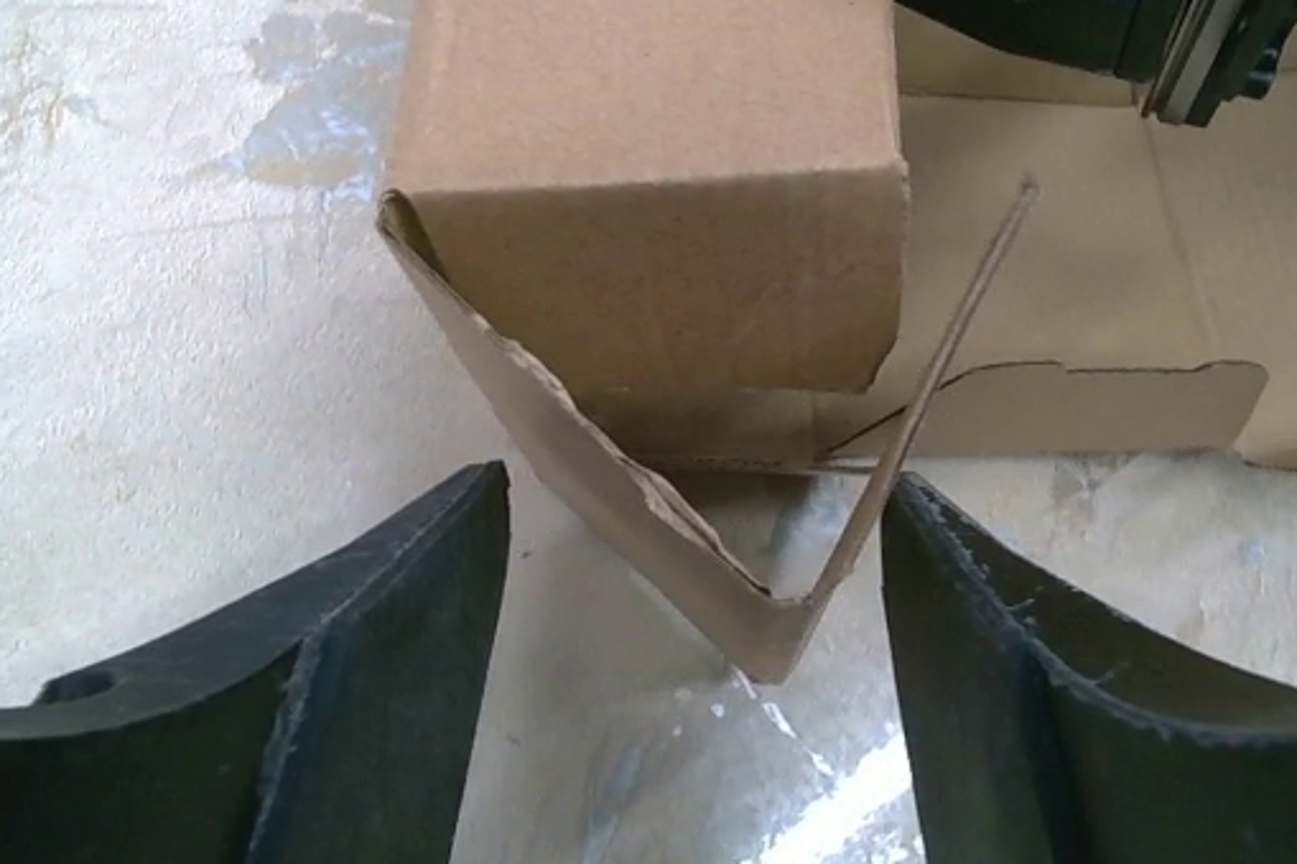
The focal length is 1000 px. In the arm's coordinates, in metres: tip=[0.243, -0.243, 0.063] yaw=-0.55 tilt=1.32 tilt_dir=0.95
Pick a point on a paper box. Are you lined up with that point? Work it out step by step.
Paper box: at (656, 93)
Spot straight below the gripper: (629, 579)
Error right in the picture ≈ -0.017 m (measured parallel to the ground, though from here the point appears right of the landing spot)
Error up in the picture ≈ 0.027 m
Picture right, in the arm's axes = (cos(yaw), sin(yaw)) = (cos(-0.55), sin(-0.55)) = (0.853, -0.523)
Picture up, in the arm's axes = (-sin(yaw), cos(yaw)) = (0.523, 0.853)
Move = error right × picture right + error up × picture up = -0.017 × (0.853, -0.523) + 0.027 × (0.523, 0.853) = (0.000, 0.032) m
Goal = tip + move = (0.243, -0.243) + (0.000, 0.032) = (0.243, -0.211) m
Distance to move = √(0.000² + 0.032²) = 0.032 m
Lined up (within 0.02 m)? 0.032 ≥ 0.02, so no
